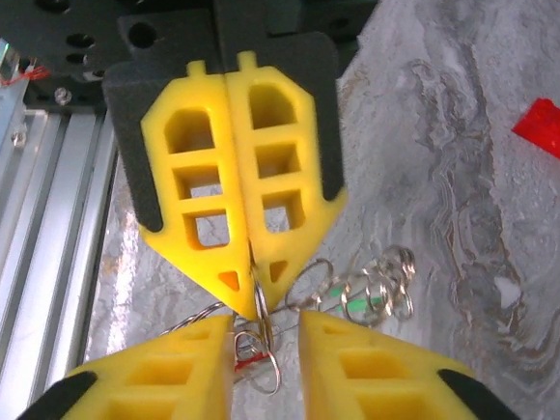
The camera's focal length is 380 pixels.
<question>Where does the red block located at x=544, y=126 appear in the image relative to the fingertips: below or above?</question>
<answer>The red block located at x=544, y=126 appears above the fingertips in the image.</answer>
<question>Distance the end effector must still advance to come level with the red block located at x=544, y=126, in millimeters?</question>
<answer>Estimated 236 mm.</answer>
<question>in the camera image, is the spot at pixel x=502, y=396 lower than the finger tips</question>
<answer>Yes.</answer>
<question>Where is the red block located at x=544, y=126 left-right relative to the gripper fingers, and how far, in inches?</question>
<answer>Roughly 9.3 in to the right for the red block located at x=544, y=126.</answer>
